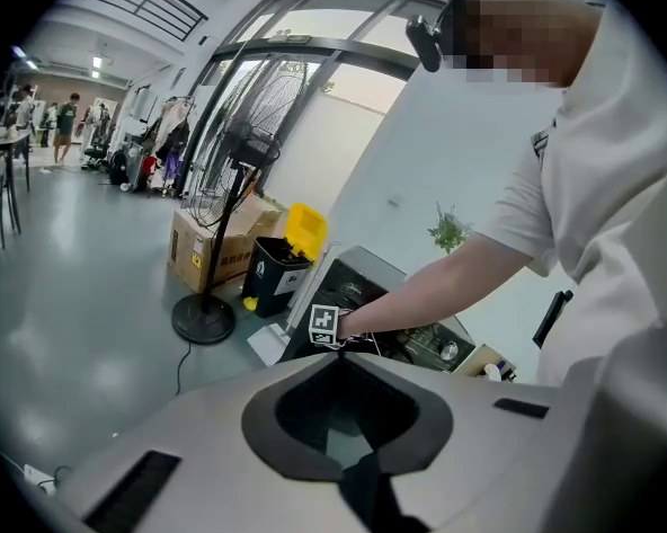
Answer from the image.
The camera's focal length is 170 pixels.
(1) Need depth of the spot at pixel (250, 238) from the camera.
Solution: Along the camera's viewing axis, the spot at pixel (250, 238) is 50.5 inches out.
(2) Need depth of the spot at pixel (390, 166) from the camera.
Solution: Along the camera's viewing axis, the spot at pixel (390, 166) is 42.0 inches out.
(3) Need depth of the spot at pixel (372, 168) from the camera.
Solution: Along the camera's viewing axis, the spot at pixel (372, 168) is 43.6 inches out.
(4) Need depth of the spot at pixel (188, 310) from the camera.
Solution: Along the camera's viewing axis, the spot at pixel (188, 310) is 35.3 inches out.
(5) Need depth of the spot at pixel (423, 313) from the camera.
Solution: Along the camera's viewing axis, the spot at pixel (423, 313) is 10.7 inches out.
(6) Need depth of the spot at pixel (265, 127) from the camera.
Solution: Along the camera's viewing axis, the spot at pixel (265, 127) is 62.6 inches out.
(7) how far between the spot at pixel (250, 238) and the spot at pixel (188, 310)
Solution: The distance from the spot at pixel (250, 238) to the spot at pixel (188, 310) is 27.1 inches.
